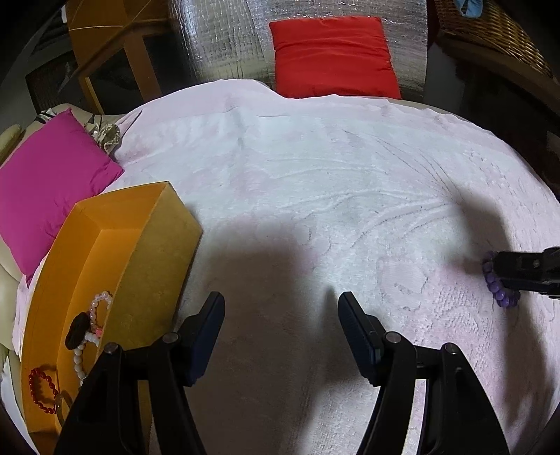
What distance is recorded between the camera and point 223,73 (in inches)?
27.39

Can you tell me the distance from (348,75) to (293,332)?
683mm

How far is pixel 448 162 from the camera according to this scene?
20.9 cm

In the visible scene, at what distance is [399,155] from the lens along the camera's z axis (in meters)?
0.225

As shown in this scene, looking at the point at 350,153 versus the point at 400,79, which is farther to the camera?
the point at 400,79

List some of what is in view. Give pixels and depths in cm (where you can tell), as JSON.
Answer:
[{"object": "red cushion", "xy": [333, 56]}, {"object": "pearl bracelet", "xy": [100, 305]}, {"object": "red bead bracelet", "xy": [40, 389]}, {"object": "magenta cushion", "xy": [46, 189]}, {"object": "orange box", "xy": [147, 224], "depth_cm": 12.2}]

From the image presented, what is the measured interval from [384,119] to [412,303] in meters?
0.321

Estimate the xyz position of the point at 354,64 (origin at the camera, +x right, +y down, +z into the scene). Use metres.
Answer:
(0.227, -0.536, 0.464)

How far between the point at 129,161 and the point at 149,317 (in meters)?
0.517

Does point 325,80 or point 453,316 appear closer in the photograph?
point 453,316

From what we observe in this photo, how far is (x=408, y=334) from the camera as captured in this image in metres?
0.113

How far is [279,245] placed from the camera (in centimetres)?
17.2

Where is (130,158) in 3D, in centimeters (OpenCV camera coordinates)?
(-39.7, -21.6, 43.9)

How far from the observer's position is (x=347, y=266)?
0.492 ft

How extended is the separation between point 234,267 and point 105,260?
0.177 meters

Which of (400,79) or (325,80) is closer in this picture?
(325,80)

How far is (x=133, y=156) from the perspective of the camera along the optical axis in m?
0.436

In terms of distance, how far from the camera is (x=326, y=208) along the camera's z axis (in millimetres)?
186
